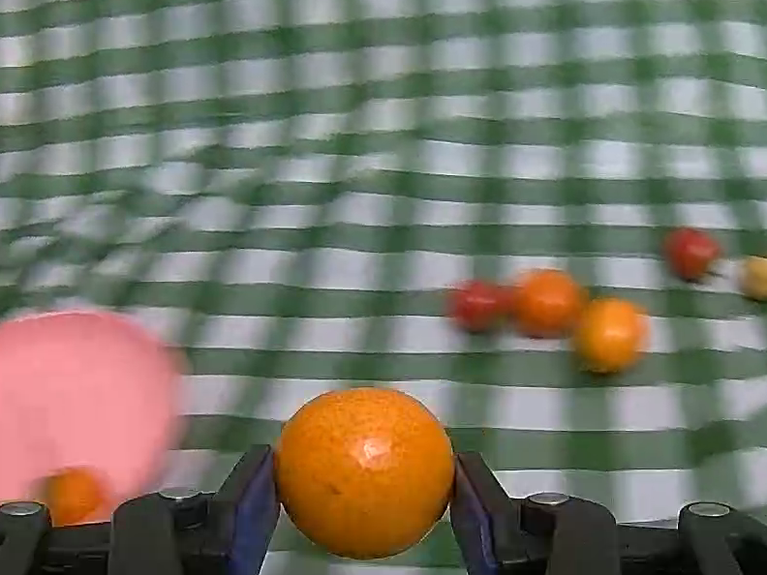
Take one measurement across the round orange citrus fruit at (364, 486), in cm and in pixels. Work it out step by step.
Physical span ≈ 3.3 cm
Opposite edges: (364, 388), (364, 560)
Apparent span = 560 - 388 = 172 px
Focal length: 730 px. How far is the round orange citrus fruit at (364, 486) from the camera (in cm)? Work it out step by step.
Depth = focal length * physical span / apparent span = 730 * 3.3 / 172 = 14.0 cm
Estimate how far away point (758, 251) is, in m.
0.43
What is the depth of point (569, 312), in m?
0.40
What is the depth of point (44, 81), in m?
0.63
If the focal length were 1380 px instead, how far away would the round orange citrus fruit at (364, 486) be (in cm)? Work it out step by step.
Depth = focal length * physical span / apparent span = 1380 * 3.3 / 172 = 26.5 cm
